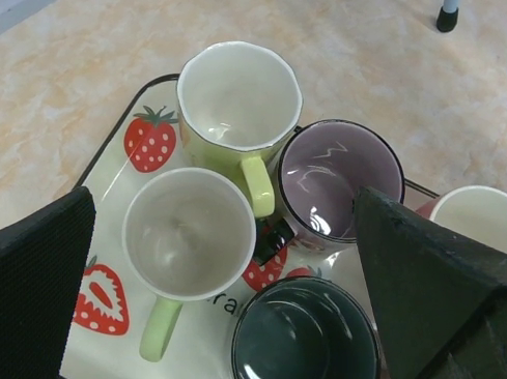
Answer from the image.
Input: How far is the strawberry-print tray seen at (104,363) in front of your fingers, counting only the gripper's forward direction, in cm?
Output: 0.6 centimetres.
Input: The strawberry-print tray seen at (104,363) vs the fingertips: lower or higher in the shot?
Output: Lower.
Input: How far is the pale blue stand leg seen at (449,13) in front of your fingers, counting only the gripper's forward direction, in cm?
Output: 31.0 centimetres.
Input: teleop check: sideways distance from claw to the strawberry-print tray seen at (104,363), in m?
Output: Left: 0.089 metres.
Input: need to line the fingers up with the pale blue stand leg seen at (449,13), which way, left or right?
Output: Right.
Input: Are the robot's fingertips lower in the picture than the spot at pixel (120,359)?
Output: No.
